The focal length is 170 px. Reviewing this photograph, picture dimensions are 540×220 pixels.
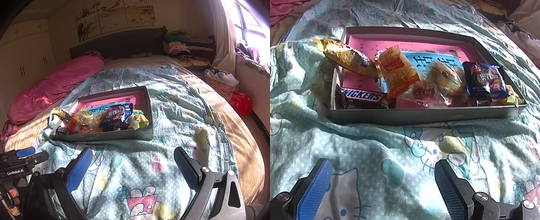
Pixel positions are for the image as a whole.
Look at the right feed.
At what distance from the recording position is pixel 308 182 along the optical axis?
0.078 metres

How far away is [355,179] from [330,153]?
1.38 inches

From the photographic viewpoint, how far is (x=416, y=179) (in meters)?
0.160

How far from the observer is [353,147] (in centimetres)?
16.7

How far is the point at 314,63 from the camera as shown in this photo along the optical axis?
26.0 centimetres

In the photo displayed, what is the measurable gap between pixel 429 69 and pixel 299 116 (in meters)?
0.168

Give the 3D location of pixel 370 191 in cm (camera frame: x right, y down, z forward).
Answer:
(-3.1, 7.7, 15.1)

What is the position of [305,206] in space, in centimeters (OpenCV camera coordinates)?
(-4.7, 4.7, 6.5)

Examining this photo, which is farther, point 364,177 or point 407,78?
point 407,78

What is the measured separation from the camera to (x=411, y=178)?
6.25 inches

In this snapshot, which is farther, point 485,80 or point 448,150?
point 485,80

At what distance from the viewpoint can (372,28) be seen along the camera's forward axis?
33.1 centimetres

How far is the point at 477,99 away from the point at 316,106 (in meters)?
0.217

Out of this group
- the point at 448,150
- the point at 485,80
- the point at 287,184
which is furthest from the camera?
the point at 485,80

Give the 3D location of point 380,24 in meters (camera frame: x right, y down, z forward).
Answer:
(-0.059, -0.226, 0.419)

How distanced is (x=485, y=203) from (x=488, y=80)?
0.207 meters

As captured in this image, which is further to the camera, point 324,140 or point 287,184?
point 324,140

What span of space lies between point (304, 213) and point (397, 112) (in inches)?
5.63

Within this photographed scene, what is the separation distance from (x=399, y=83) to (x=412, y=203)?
13.6 cm

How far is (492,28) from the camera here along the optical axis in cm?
64.4

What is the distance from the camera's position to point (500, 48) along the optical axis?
47.9 centimetres

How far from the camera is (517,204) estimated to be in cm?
17.4

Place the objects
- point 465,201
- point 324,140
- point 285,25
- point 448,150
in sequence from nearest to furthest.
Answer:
1. point 465,201
2. point 324,140
3. point 448,150
4. point 285,25
